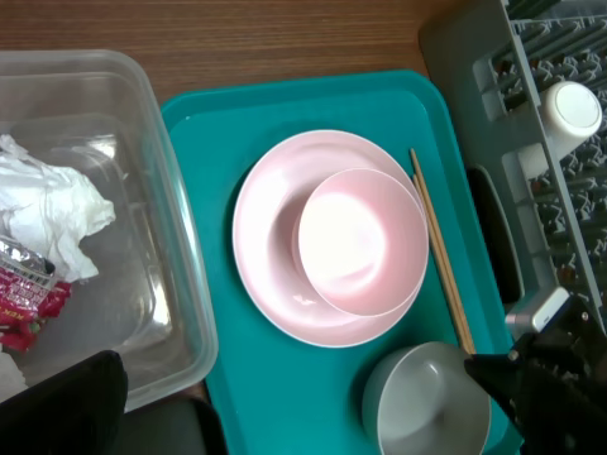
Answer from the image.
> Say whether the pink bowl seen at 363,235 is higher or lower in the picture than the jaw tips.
higher
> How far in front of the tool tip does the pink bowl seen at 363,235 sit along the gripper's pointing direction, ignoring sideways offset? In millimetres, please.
roughly 266 millimetres
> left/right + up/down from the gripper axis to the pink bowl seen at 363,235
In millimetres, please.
right by 37 millimetres, down by 100 millimetres
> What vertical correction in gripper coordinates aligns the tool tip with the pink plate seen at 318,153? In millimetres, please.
down by 28 millimetres
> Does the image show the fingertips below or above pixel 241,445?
above
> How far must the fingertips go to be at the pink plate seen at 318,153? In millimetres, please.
roughly 286 millimetres
